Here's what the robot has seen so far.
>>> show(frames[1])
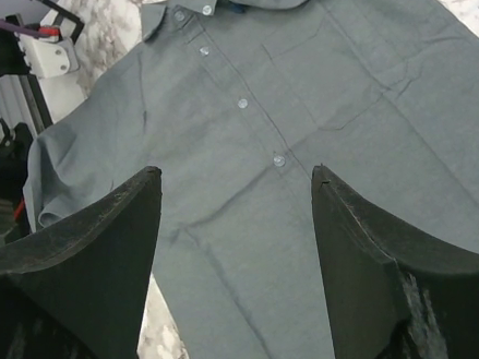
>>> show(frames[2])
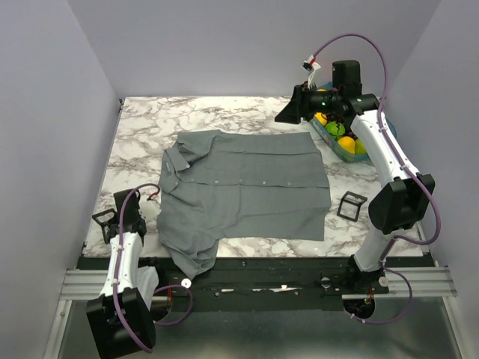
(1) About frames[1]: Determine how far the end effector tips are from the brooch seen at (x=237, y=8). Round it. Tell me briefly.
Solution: Roughly 40 cm.
